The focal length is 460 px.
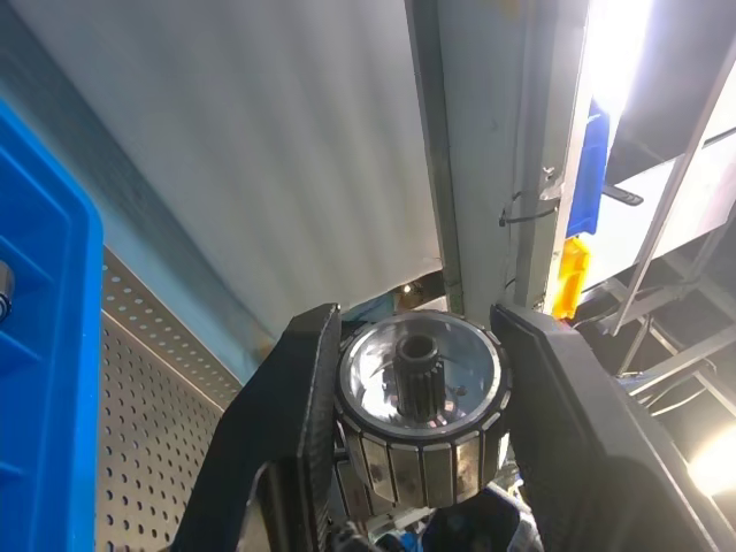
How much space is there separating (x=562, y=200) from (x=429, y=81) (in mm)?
272

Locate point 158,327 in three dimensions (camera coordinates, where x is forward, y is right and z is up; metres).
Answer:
(0.411, -0.193, -0.042)

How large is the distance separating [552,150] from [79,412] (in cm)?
43.5

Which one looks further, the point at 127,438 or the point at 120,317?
the point at 120,317

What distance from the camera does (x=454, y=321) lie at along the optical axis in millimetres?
89

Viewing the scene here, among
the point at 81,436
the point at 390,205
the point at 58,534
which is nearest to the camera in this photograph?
the point at 58,534

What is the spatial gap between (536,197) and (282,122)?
15.04 inches

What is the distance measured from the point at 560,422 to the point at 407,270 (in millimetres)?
920

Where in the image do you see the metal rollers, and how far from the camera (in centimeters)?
(420, 407), 8.0 centimeters

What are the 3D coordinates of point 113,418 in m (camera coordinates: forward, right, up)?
(0.316, -0.181, -0.097)

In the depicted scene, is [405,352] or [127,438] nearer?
[405,352]

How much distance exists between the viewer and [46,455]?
6.78 inches

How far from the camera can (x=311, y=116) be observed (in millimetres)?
671

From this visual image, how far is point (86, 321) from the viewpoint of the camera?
0.224m

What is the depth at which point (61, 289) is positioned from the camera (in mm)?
235

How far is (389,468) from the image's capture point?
81 mm

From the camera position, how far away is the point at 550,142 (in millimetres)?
433

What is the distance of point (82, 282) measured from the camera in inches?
9.40
